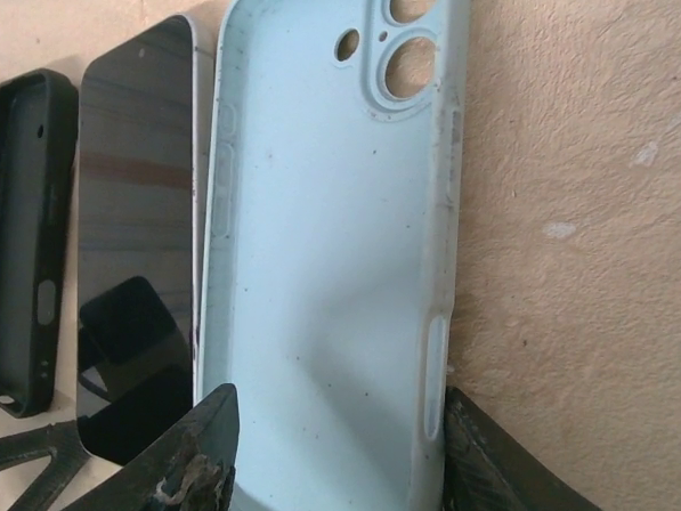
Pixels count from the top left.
Report the point-to-point distance between the point at column 408, row 102 and the point at column 601, row 394. I need it in inches. Roughly is fine.
=> ~3 inches
How far away does the point at column 172, row 309 sit from the point where this was shot? I need it in inches. Roughly is fine.
=> ~5 inches
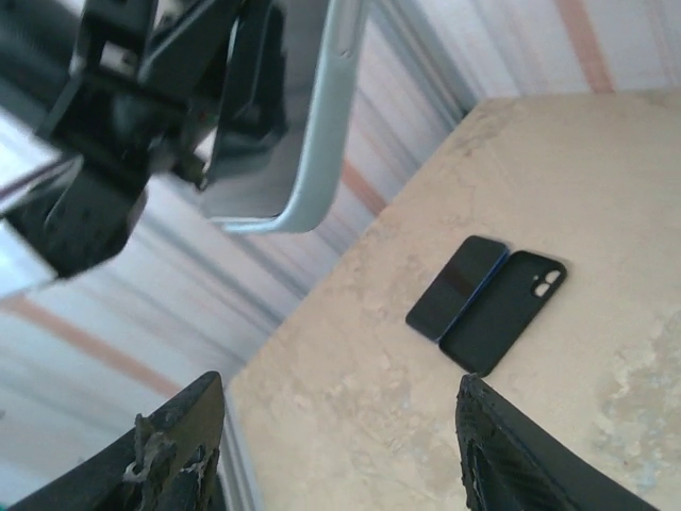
Report the point-to-point distance between the point at column 194, row 325 and the point at column 110, row 241. I need it in inches. Roughly is fine.
=> ~21 inches
How far away does the point at column 301, row 429 sit from the point where this was shot? I need it in inches. Roughly is fine.
=> ~22 inches
